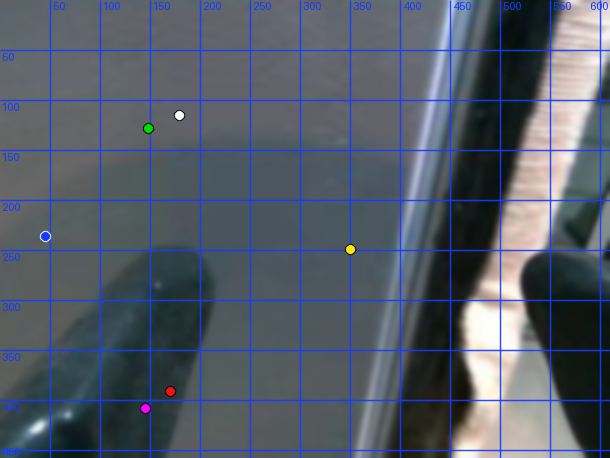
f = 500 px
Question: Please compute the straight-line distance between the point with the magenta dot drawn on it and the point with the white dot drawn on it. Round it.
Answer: 0.09 meters

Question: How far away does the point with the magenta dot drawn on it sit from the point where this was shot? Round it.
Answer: 0.07 meters

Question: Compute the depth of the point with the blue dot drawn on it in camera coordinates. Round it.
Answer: 0.16 meters

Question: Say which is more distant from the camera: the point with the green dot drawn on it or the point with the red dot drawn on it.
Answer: The point with the green dot drawn on it

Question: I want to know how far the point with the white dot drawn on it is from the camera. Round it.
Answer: 0.14 meters

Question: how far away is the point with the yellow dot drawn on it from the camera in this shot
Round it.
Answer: 0.15 meters

